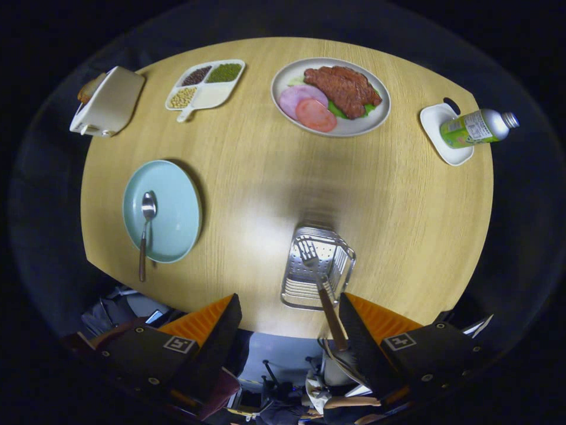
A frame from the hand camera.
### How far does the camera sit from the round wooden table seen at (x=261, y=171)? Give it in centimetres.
29.2 centimetres

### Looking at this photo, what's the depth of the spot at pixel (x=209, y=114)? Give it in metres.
0.291 metres

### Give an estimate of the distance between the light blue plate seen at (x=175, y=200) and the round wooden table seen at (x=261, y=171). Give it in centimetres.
16.4 centimetres

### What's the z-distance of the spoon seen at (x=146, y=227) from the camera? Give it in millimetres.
315 millimetres

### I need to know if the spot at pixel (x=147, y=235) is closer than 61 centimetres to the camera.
Yes

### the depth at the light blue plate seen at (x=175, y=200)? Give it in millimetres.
305 millimetres

